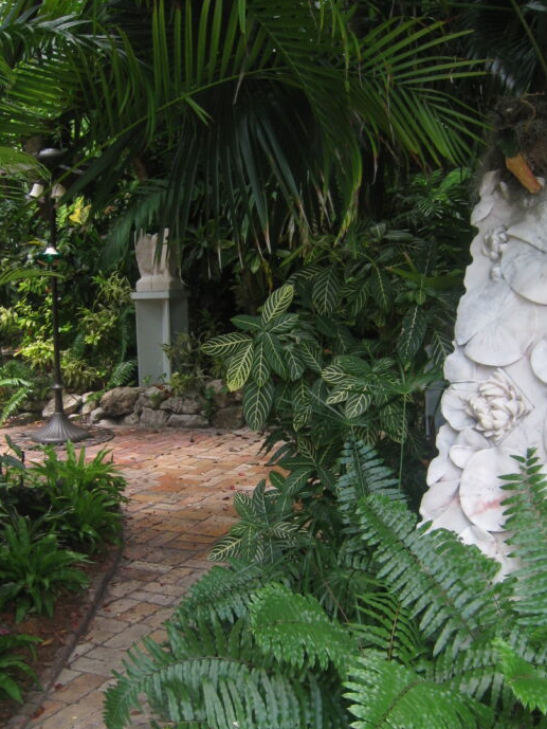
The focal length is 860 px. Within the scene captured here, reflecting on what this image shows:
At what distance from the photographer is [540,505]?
7.87ft

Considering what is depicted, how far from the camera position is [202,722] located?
219cm

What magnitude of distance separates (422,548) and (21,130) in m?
1.92

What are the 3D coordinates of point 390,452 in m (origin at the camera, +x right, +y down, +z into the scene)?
(0.45, 0.34, 3.26)

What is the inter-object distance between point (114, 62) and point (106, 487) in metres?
2.78

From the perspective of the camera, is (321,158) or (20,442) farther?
(20,442)

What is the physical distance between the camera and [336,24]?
8.82 ft

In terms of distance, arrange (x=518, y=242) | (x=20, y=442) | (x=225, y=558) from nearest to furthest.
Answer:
(x=518, y=242), (x=225, y=558), (x=20, y=442)

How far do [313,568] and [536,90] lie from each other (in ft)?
5.89

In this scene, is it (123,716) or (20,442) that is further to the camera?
(20,442)

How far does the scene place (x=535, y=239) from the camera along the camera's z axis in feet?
8.81

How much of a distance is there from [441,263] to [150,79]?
129 centimetres

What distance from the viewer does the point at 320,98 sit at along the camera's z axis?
280cm

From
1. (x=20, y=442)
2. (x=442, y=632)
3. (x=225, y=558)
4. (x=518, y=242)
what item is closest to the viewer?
(x=442, y=632)

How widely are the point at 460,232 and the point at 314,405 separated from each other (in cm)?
89

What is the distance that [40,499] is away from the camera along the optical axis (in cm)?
458

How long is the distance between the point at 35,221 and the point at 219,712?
24.7 ft

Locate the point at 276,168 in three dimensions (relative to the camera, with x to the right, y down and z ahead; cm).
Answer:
(1, -68, 306)

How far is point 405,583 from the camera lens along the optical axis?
2.36m

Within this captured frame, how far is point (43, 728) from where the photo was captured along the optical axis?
2894 mm

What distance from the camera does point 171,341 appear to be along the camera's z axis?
880 cm

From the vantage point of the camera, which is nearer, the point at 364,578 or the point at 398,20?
the point at 364,578

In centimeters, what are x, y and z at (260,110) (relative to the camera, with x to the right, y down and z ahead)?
(-5, -91, 315)
